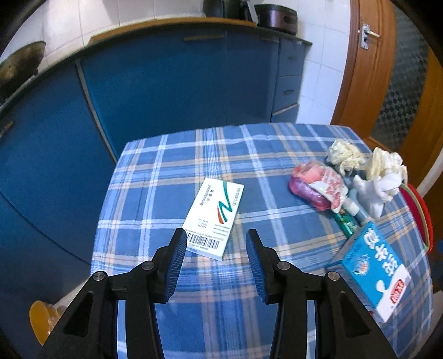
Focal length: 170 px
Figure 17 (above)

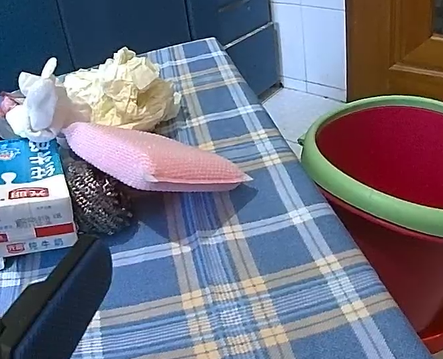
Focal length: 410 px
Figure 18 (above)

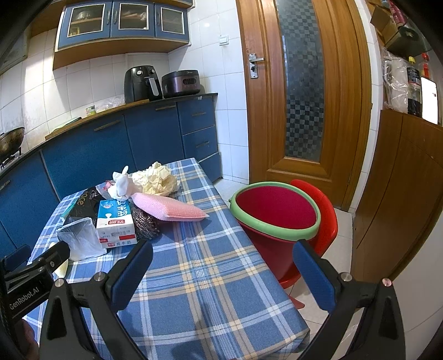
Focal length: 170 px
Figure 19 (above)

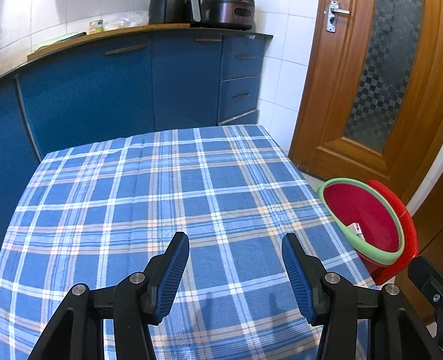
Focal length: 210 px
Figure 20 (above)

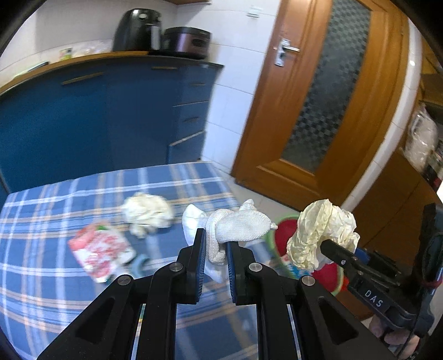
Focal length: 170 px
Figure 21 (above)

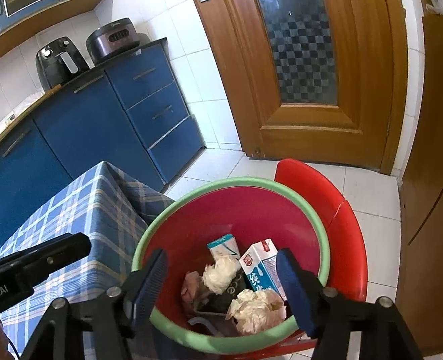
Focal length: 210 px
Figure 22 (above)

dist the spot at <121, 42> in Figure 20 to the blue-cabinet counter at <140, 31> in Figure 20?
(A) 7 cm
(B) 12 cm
(A) 7 cm
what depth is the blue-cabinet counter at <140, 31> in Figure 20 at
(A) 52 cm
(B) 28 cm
(A) 52 cm
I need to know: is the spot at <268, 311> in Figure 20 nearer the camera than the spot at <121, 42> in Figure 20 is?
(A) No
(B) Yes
(B) Yes
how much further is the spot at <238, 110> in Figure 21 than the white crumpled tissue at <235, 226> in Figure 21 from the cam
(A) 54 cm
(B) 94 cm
(B) 94 cm
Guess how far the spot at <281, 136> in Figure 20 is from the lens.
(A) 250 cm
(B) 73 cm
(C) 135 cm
(C) 135 cm
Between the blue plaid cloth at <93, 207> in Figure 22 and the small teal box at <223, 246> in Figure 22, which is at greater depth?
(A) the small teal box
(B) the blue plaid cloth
(A) the small teal box
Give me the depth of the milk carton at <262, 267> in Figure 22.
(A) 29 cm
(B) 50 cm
(A) 29 cm
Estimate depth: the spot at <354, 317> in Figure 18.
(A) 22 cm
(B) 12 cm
(A) 22 cm
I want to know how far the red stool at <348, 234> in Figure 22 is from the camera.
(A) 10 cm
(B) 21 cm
(B) 21 cm
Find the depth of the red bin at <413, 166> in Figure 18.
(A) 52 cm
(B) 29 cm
(A) 52 cm
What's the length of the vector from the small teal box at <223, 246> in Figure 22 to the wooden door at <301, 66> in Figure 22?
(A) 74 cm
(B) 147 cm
(A) 74 cm
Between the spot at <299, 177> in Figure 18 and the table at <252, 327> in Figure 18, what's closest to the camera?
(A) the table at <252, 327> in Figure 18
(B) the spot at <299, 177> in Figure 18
(A) the table at <252, 327> in Figure 18
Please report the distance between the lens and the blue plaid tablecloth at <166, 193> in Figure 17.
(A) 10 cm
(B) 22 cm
(B) 22 cm
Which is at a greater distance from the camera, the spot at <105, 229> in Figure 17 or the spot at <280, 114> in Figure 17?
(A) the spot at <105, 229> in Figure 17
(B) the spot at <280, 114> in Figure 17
(B) the spot at <280, 114> in Figure 17
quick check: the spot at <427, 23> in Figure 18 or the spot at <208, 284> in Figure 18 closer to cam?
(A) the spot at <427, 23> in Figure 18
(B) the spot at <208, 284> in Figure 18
(B) the spot at <208, 284> in Figure 18
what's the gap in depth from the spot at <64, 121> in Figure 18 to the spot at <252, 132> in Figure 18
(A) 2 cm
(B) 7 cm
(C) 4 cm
(B) 7 cm
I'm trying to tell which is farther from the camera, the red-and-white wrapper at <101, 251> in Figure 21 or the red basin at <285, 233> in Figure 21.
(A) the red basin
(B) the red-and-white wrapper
(A) the red basin
